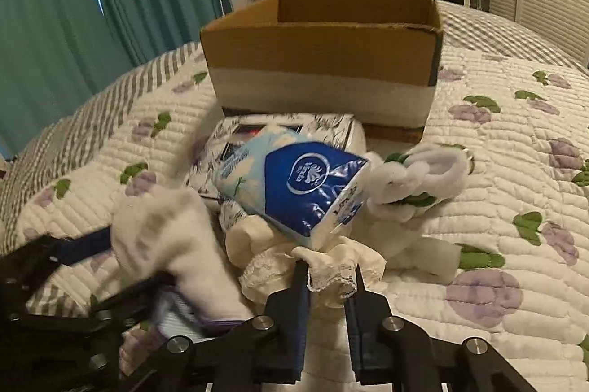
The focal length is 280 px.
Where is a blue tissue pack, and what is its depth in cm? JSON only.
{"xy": [285, 177], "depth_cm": 13.4}
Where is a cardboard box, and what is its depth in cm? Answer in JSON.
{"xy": [330, 51], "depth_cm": 19.2}
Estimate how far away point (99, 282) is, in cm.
18.3
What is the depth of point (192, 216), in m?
0.143
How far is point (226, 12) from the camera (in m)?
1.668
